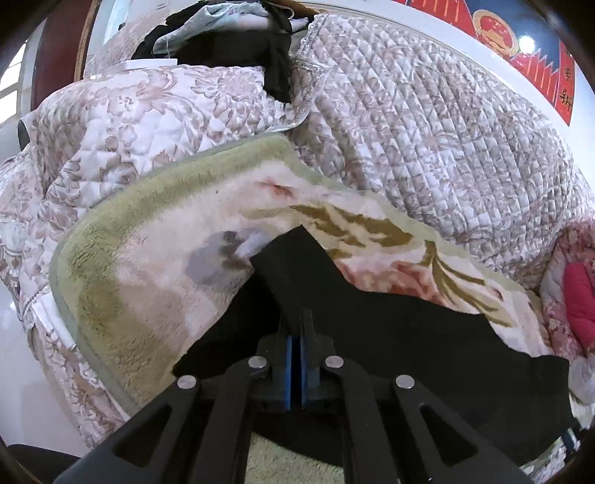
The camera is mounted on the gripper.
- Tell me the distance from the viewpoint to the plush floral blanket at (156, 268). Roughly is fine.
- 17 centimetres.
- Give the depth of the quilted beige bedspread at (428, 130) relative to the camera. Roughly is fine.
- 39 centimetres.
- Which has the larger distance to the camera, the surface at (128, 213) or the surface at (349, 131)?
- The surface at (349, 131).
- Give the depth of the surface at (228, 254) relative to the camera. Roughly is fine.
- 20 centimetres.
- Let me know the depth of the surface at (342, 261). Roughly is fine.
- 27 centimetres.
